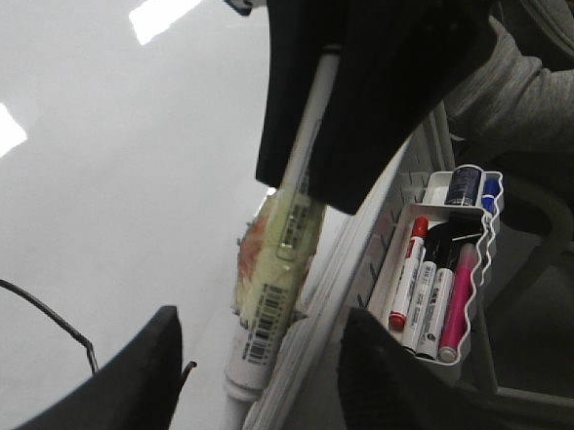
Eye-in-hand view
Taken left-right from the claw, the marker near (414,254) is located 16 centimetres right.
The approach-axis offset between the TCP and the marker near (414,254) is 34 centimetres.
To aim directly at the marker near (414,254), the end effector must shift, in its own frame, down.
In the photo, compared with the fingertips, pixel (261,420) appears lower.
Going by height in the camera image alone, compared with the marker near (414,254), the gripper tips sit lower.
